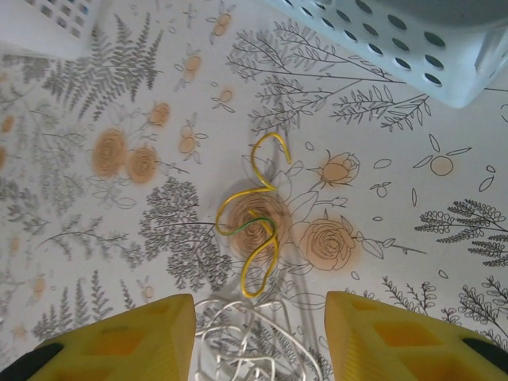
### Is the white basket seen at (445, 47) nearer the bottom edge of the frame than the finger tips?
No.

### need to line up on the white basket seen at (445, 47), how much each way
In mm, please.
right: 61; up: 72

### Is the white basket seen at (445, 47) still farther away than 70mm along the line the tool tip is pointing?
No.

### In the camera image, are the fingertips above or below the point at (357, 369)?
Above.

